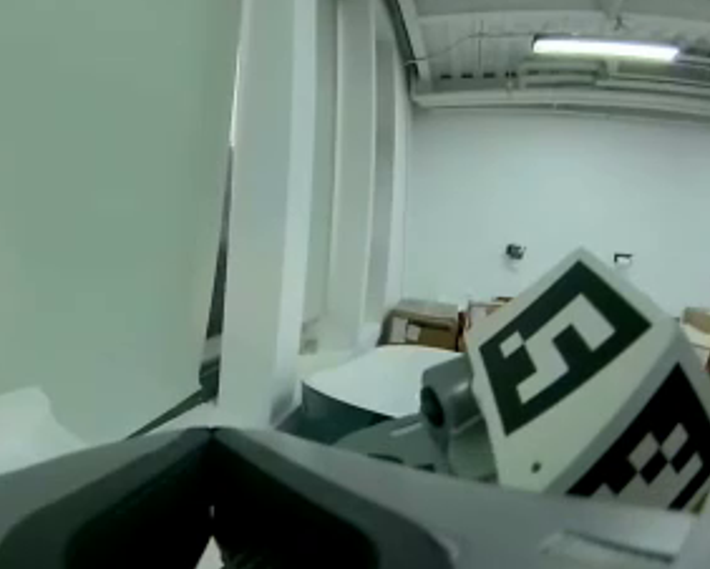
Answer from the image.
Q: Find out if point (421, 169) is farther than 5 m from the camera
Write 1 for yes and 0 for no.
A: 0
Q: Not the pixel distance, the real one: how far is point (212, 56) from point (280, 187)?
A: 0.46 m.
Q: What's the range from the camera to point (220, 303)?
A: 1.29 m.
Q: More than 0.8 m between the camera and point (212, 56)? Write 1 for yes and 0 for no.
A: 1
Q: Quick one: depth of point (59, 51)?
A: 0.49 m.
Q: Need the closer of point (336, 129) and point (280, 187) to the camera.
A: Point (280, 187).
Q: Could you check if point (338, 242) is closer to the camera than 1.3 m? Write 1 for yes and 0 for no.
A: 0
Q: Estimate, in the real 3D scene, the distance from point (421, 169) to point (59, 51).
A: 3.95 m.
